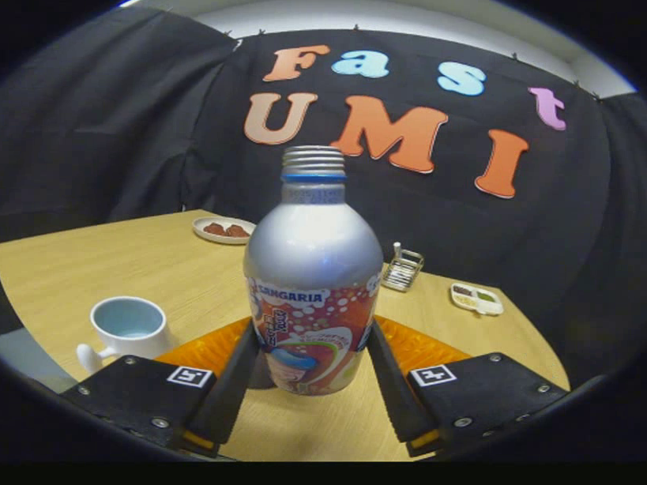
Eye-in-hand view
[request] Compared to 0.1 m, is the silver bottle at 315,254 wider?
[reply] no
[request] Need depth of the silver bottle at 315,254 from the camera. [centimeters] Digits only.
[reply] 10.1
